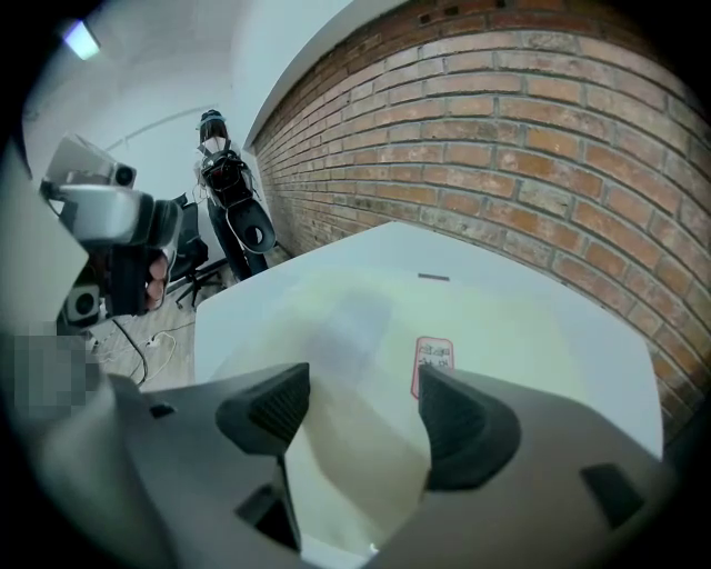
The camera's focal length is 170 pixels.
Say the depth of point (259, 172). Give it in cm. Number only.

173.2

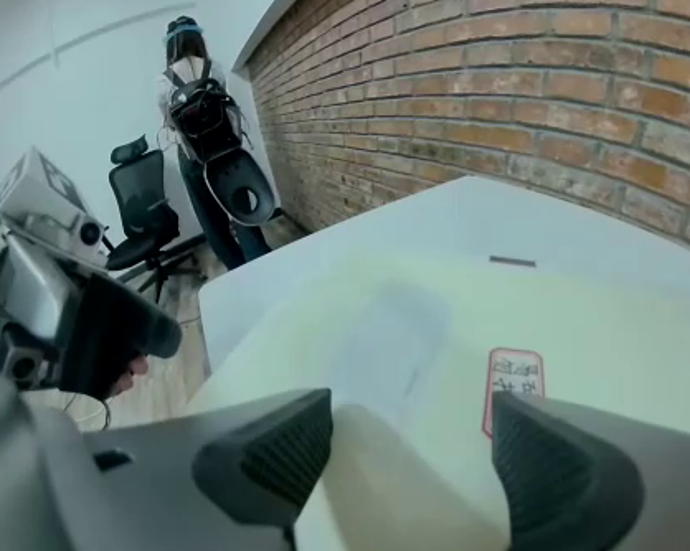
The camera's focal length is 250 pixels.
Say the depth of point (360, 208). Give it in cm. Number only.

111.0

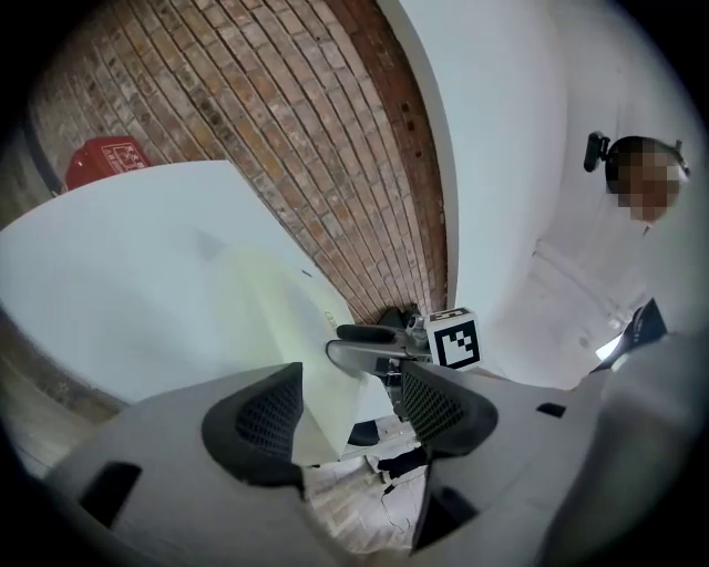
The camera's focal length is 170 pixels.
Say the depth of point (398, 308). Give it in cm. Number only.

115.3

